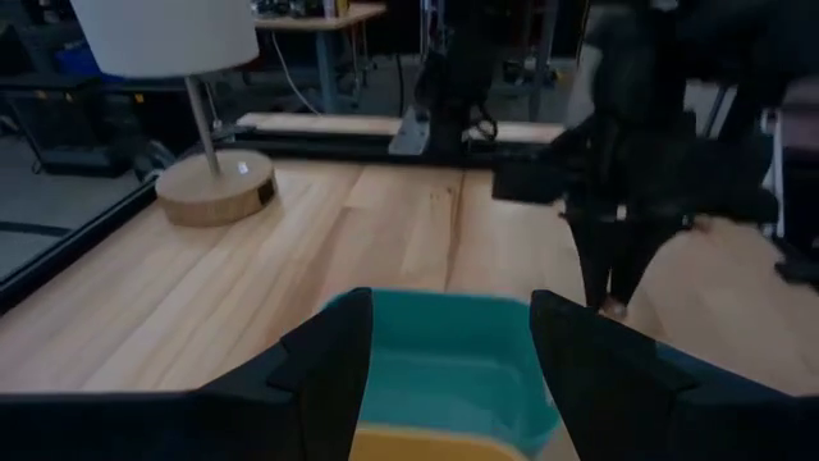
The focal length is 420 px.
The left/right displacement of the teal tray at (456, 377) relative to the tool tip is 21 mm right.
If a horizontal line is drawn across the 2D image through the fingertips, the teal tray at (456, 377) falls below it.
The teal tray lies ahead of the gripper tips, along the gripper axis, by 154 mm.
